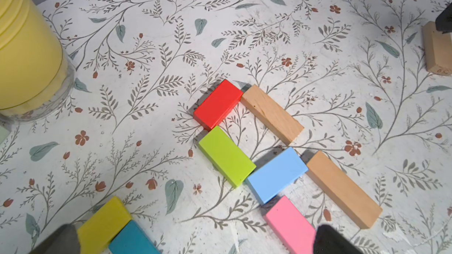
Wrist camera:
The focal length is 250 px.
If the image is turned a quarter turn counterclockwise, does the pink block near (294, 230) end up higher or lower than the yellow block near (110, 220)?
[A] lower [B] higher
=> B
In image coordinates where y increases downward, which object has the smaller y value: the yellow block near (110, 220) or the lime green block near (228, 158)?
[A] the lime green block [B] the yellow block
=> A
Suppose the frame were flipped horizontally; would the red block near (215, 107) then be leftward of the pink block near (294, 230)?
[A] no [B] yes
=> A
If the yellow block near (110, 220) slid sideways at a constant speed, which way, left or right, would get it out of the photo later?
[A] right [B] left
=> A
